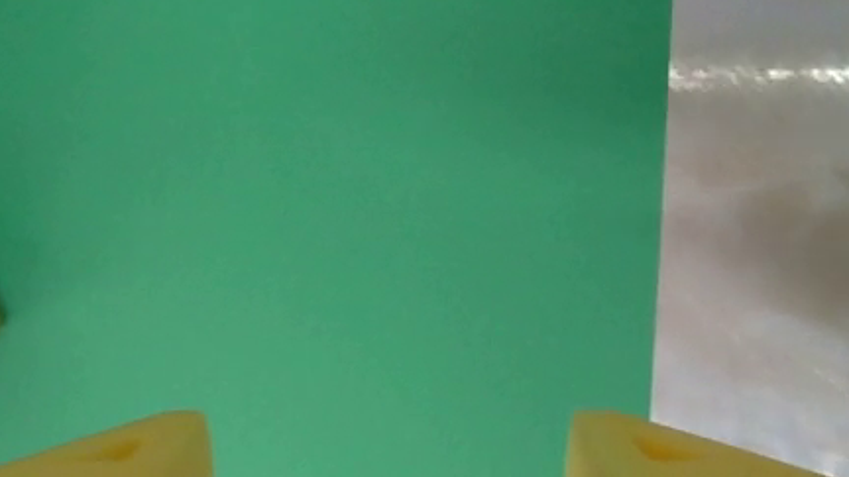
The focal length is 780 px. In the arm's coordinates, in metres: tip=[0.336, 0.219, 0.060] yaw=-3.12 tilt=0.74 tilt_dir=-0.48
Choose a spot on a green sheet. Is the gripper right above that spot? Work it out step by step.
Green sheet: pixel (252, 48)
Going straight down, the gripper lands at: (571, 332)
Error right in the image: about -0.068 m
Error up in the image: about 0.049 m
Image right, in the arm's axes = (cos(yaw), sin(yaw)) = (cos(-3.12), sin(-3.12)) = (-1.000, -0.022)
Image up, in the arm's axes = (-sin(yaw), cos(yaw)) = (0.022, -1.000)
Move = error right * image right + error up * image up = -0.068 * (-1.000, -0.022) + 0.049 * (0.022, -1.000) = (0.069, -0.048) m
Goal = tip + move = (0.336, 0.219) + (0.069, -0.048) = (0.405, 0.171) m
Length of the move = sqrt(0.069^2 + (-0.048)^2) = 0.084 m
Lined up (within 0.02 m)? 0.084 >= 0.02, so no
